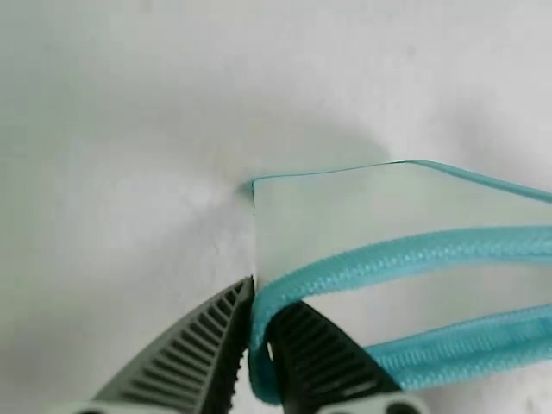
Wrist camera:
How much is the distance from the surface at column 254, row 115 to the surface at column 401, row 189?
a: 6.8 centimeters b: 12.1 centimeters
b
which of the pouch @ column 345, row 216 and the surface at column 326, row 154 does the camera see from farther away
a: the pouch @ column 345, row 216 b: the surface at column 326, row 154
b
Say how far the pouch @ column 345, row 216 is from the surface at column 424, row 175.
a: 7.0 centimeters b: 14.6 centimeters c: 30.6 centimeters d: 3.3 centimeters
a
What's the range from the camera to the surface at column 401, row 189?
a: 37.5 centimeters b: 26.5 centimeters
b
